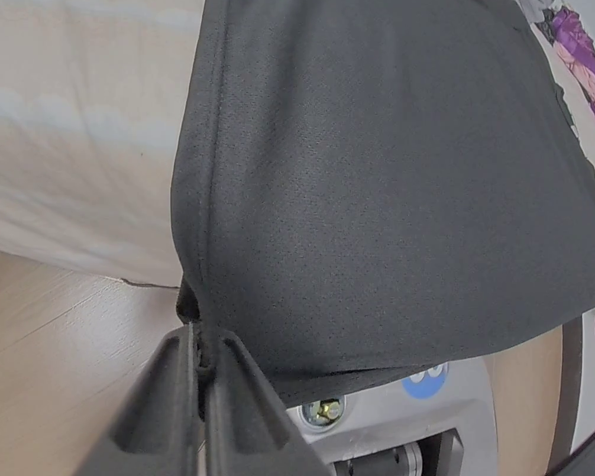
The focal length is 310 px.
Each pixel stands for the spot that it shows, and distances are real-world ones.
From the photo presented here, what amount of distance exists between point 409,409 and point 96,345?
46.0cm

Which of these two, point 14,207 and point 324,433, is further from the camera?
point 324,433

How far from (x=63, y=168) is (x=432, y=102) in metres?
0.26

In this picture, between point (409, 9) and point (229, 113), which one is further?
point (409, 9)

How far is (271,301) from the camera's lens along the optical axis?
0.470 ft

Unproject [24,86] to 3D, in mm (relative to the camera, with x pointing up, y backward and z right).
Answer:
(70, -95, -127)

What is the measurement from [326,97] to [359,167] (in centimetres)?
4.5

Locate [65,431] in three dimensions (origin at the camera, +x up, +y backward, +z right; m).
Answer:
(-0.343, -0.377, -0.344)

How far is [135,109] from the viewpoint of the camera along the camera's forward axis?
0.12m

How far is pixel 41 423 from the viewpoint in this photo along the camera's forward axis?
0.36 metres

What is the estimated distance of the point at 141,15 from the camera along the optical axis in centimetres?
12.5

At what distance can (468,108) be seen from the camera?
247mm

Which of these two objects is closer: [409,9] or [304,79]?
[304,79]

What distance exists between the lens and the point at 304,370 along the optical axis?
0.499 ft

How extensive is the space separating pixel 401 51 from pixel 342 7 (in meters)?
0.06

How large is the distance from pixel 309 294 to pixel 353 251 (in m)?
0.03

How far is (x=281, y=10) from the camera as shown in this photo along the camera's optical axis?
16.8 centimetres

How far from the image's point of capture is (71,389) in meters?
0.39

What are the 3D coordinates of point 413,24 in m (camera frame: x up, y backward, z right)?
(0.185, -0.243, 0.118)

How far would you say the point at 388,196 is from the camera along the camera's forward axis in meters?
0.18

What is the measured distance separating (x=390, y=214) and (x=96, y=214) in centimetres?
18.3

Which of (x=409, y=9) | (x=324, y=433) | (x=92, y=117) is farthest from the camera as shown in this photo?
(x=324, y=433)

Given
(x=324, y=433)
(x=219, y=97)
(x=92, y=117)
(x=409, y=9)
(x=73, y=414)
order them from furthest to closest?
1. (x=73, y=414)
2. (x=324, y=433)
3. (x=409, y=9)
4. (x=219, y=97)
5. (x=92, y=117)
